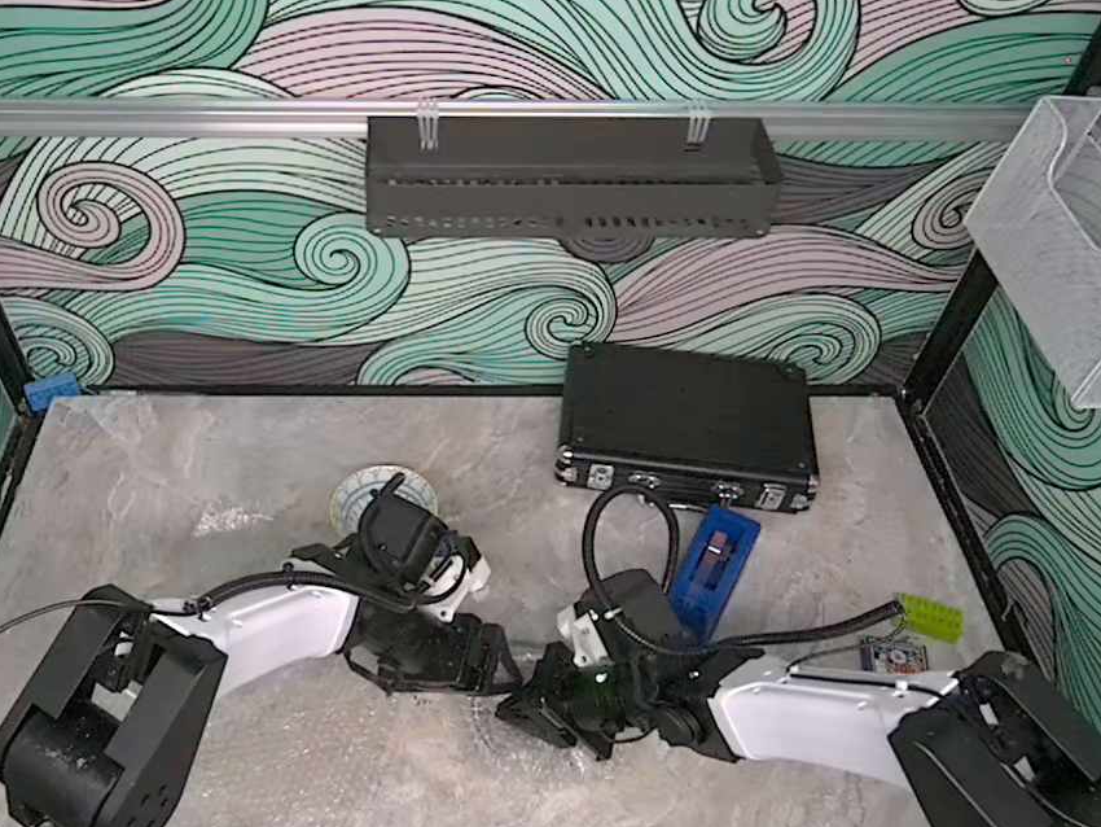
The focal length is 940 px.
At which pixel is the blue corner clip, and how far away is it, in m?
(39, 396), 1.244 m
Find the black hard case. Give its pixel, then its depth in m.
(623, 410), 1.162 m
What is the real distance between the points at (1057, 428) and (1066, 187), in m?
0.252
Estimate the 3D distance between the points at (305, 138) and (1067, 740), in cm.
85.7
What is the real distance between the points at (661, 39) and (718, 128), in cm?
10.5
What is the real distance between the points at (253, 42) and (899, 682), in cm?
80.7
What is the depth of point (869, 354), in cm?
124.5
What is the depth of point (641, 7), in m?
0.905
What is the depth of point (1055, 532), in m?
1.024
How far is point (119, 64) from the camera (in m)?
0.961
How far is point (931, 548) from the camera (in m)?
1.075
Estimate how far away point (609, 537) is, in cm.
109.2
